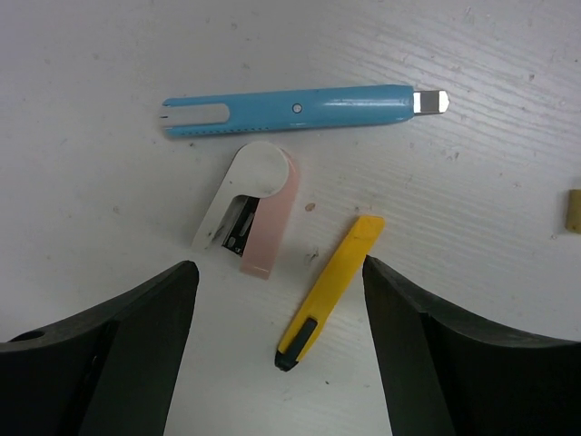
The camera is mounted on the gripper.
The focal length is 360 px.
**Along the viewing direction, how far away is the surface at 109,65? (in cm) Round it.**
18 centimeters.

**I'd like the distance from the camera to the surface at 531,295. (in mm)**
194 millimeters.

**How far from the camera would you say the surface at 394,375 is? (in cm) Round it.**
It's about 10 centimeters away.

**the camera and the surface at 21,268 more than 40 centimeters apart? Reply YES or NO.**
NO

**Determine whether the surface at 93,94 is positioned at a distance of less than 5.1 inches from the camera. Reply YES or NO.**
NO

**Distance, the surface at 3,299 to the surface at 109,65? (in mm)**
Looks like 150 millimeters.

